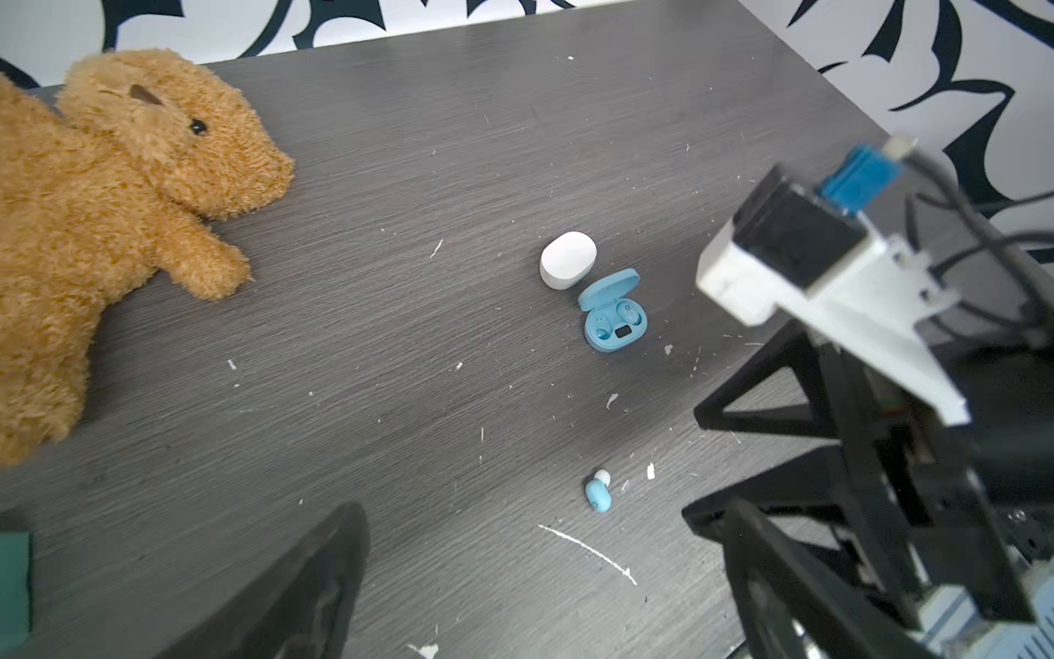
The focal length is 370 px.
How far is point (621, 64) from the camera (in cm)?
54.6
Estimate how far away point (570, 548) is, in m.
0.27
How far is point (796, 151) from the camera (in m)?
0.51
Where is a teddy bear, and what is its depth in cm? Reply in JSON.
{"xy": [155, 154], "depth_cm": 27.4}
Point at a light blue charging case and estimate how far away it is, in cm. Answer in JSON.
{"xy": [616, 321], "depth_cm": 33.5}
